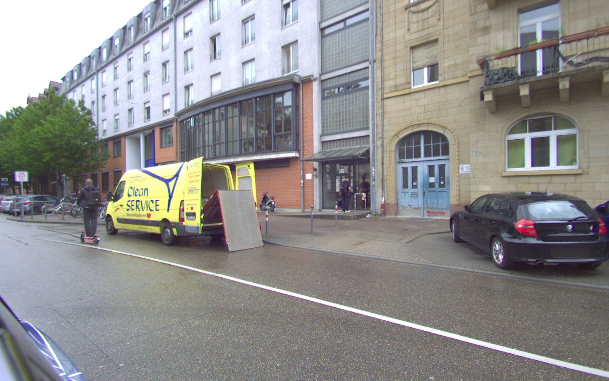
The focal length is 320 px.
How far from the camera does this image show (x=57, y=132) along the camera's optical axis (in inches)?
1136

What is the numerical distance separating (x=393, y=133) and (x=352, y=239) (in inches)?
265

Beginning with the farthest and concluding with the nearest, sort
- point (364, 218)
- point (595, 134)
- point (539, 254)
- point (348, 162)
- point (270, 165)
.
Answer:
point (270, 165) → point (348, 162) → point (364, 218) → point (595, 134) → point (539, 254)

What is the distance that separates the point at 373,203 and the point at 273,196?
6.66 m

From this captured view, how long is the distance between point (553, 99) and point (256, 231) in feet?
34.3

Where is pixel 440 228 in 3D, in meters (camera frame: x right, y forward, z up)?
(4.67, 10.55, -1.28)

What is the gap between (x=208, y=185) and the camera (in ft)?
36.8

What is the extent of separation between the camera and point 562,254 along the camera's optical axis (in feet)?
17.3

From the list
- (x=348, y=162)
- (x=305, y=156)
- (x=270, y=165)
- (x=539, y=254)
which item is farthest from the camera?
(x=270, y=165)

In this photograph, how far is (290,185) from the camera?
720 inches

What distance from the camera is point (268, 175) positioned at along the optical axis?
19.4m

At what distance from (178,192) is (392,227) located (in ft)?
24.3

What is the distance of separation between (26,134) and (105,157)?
10.2 metres

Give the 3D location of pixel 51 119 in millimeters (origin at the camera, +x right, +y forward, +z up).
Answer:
(-25104, 32026, 6844)

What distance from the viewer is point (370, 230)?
36.4ft

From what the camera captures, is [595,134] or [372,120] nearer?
[595,134]

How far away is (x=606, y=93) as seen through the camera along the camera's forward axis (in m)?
9.48

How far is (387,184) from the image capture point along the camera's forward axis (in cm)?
1446

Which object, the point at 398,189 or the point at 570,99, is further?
the point at 398,189

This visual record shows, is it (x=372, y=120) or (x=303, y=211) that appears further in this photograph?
(x=303, y=211)

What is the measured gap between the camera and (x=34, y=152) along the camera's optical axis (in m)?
35.2

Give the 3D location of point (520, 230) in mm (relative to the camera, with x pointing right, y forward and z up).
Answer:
(3953, 5657, -710)

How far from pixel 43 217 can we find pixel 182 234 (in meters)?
18.4
